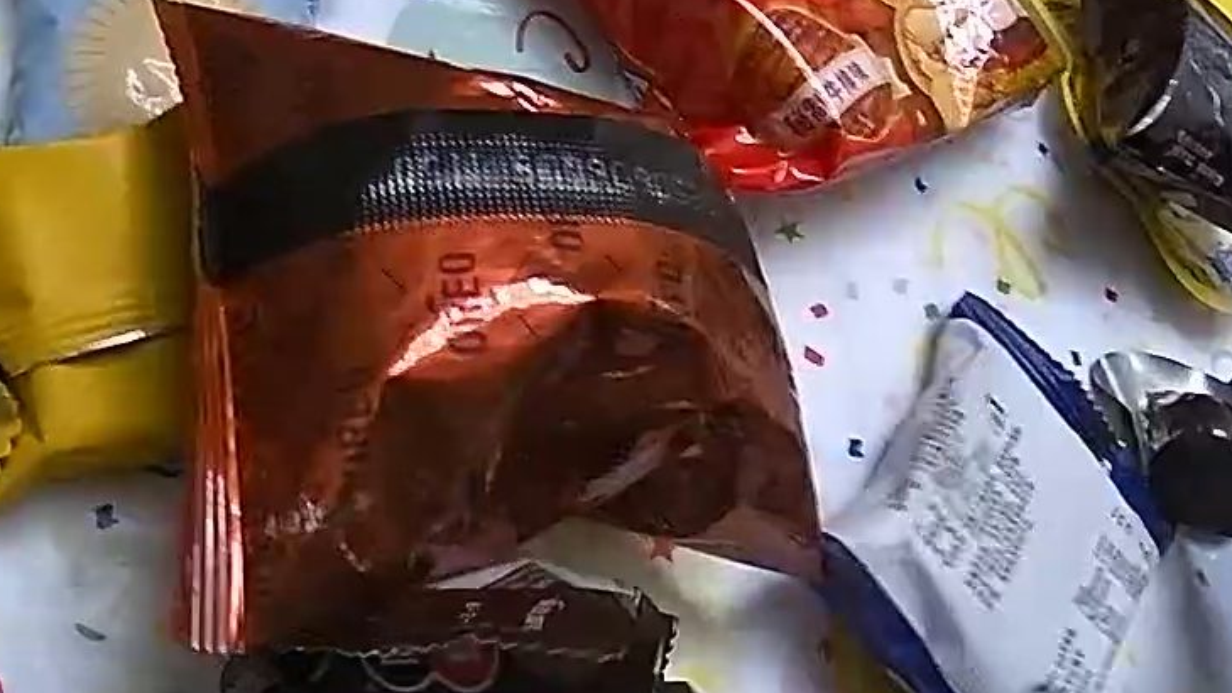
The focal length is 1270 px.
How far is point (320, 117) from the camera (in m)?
0.15
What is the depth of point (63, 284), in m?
0.16
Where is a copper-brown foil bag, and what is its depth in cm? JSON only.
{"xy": [475, 315], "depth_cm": 13.6}
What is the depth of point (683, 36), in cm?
21.0
